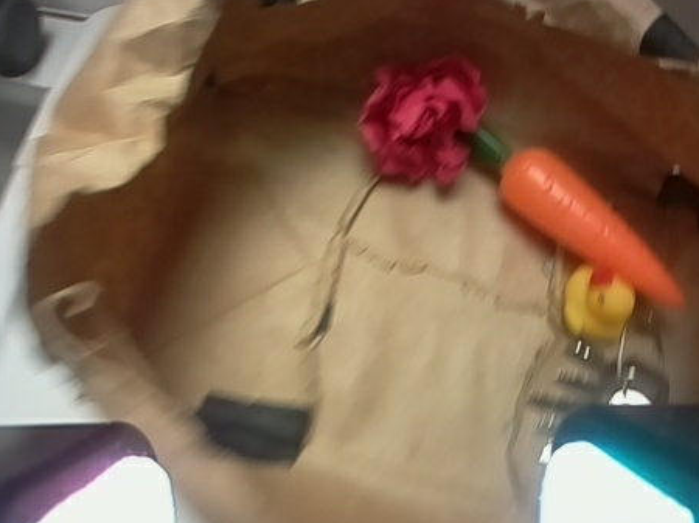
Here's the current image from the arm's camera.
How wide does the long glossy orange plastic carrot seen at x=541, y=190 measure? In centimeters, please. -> 2.4
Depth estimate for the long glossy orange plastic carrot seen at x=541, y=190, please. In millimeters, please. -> 224
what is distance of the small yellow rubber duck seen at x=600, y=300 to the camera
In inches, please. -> 8.6
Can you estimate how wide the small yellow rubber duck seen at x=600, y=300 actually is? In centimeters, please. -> 2.9
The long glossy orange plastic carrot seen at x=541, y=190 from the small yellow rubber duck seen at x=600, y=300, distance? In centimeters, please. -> 5.5
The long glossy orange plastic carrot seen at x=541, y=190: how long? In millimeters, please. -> 99
